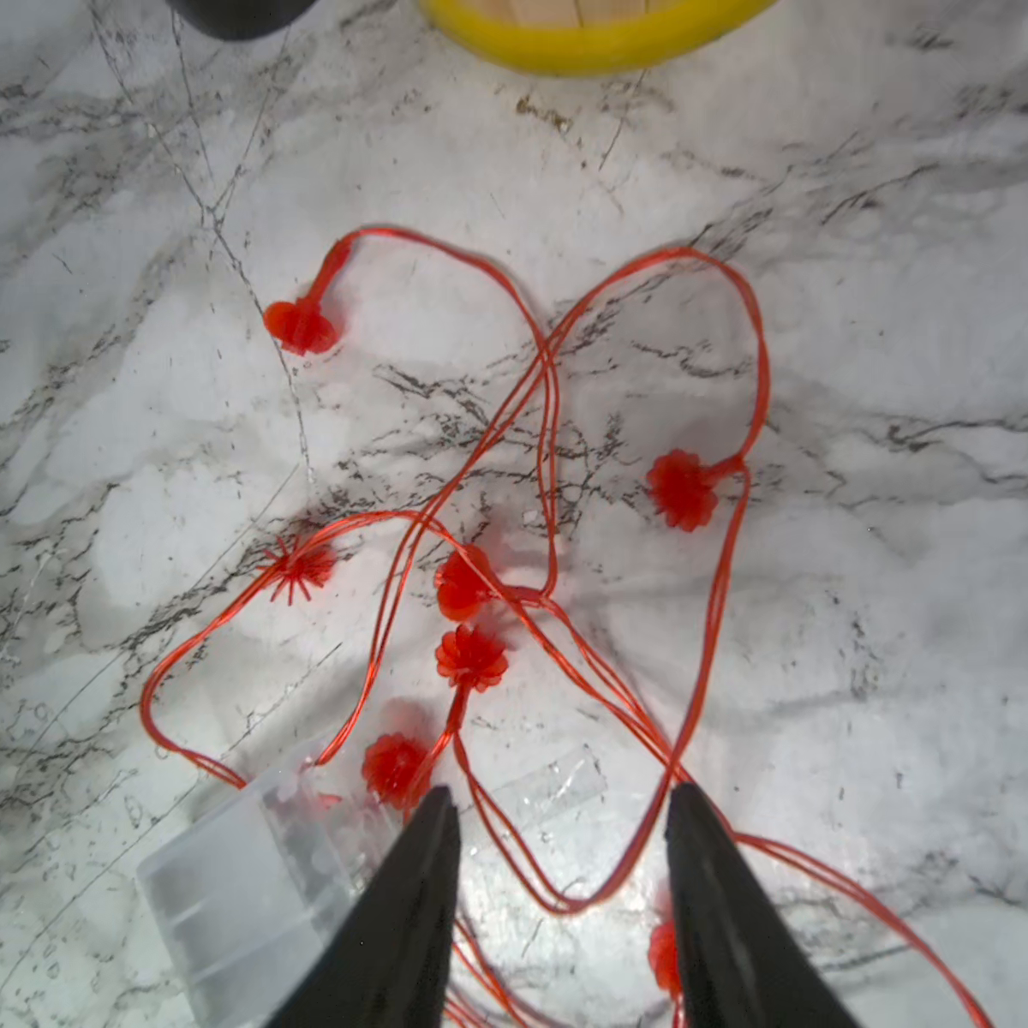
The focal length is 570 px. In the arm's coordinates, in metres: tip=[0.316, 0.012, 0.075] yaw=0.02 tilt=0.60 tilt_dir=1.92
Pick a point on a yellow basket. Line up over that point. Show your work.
Yellow basket: at (552, 37)
Going straight down, the gripper lands at: (616, 723)
Gap right in the image ≈ -0.016 m
Gap up in the image ≈ 0.173 m
Image right, in the arm's axes = (cos(yaw), sin(yaw)) = (cos(0.02), sin(0.02)) = (1.000, 0.020)
Image up, in the arm's axes = (-sin(yaw), cos(yaw)) = (-0.020, 1.000)
Move = gap right × image right + gap up × image up = -0.016 × (1.000, 0.020) + 0.173 × (-0.020, 1.000) = (-0.019, 0.173) m
New position = tip + move = (0.316, 0.012) + (-0.019, 0.173) = (0.297, 0.185) m
Length of the move = √((-0.019)² + 0.173²) = 0.174 m
Lined up before the move (within 0.02 m)? 0.174 ≥ 0.02, so no
